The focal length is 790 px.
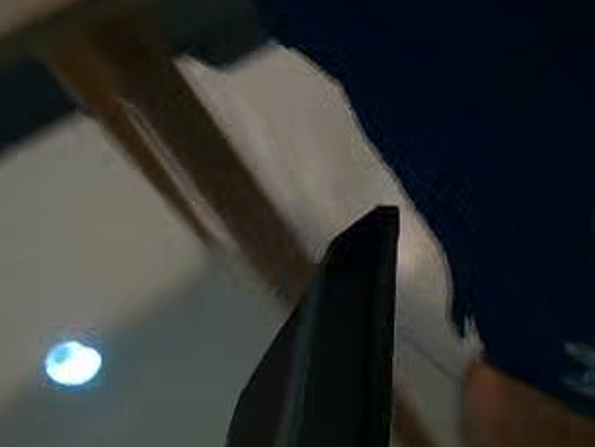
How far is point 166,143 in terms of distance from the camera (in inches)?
20.77

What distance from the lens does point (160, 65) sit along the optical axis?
487 millimetres

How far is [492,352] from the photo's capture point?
421mm

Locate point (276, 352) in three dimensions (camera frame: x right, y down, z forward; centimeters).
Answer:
(-0.2, 1.3, 8.6)

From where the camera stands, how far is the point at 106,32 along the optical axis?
1.493 feet

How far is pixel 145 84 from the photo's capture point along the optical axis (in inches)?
19.29

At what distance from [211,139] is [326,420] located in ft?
1.547

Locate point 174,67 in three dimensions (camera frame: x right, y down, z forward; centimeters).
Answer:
(-7.6, -9.8, 49.7)

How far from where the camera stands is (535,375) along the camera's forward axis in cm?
40.5

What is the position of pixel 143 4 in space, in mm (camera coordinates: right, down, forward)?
(-80, -115, 417)

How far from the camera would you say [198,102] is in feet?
1.706

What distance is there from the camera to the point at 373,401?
3.01 inches

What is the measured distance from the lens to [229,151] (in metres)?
0.552
